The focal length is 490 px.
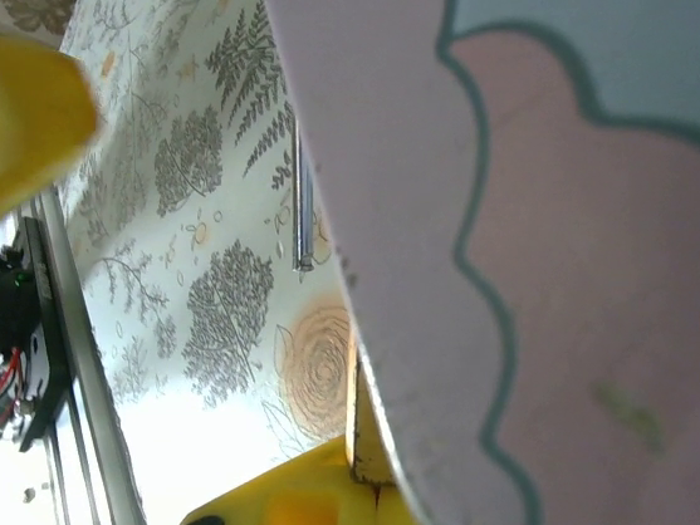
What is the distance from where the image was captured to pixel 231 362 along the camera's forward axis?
0.174 meters

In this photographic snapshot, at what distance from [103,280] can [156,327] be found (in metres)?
0.081

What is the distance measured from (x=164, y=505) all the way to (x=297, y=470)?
14.5 cm

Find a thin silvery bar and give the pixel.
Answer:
[302,209]

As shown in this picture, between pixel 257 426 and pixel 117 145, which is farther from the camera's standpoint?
pixel 117 145

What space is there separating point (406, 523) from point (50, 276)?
364mm

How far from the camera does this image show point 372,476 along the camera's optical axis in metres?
0.071

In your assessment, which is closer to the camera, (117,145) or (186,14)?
(186,14)

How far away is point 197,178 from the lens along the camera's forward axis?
221 mm

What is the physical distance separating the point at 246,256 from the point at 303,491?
12.0 centimetres

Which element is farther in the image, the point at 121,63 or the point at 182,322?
the point at 121,63

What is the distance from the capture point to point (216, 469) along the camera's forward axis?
0.169 m

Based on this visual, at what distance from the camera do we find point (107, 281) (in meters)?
0.276

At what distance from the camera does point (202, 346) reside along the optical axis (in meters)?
0.191

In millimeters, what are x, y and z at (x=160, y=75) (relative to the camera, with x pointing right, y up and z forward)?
(-106, 104, 278)

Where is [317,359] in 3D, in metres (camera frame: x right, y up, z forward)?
(-0.009, -0.028, 0.144)

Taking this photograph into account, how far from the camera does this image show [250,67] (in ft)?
0.675

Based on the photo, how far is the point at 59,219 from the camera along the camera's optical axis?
375 mm
